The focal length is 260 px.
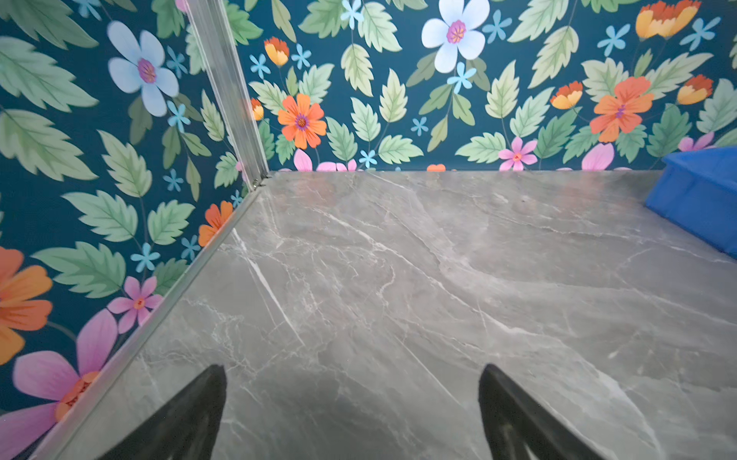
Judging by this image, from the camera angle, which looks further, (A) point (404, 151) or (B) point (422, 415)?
(A) point (404, 151)

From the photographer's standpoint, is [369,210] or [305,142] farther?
[305,142]

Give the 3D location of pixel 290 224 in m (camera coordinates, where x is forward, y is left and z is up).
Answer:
(0.374, 0.096, 0.008)

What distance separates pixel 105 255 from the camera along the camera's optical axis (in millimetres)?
258

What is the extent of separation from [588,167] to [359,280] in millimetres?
453

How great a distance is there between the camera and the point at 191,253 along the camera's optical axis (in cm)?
35.7

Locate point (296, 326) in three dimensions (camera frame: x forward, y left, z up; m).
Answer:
(0.242, 0.056, -0.084)

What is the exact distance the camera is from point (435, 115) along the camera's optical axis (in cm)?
43.3

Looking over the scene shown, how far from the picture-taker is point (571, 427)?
167 millimetres

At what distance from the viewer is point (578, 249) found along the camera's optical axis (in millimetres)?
285

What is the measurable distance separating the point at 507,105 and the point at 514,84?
29 mm

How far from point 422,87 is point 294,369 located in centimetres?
41.0

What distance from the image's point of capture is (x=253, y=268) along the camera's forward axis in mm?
310

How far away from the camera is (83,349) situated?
23.9 centimetres

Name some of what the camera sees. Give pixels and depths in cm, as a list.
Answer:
- table (398, 279): 27.5 cm

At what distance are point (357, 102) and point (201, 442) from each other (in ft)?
1.469

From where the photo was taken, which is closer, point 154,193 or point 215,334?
point 215,334

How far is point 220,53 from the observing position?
0.395 metres
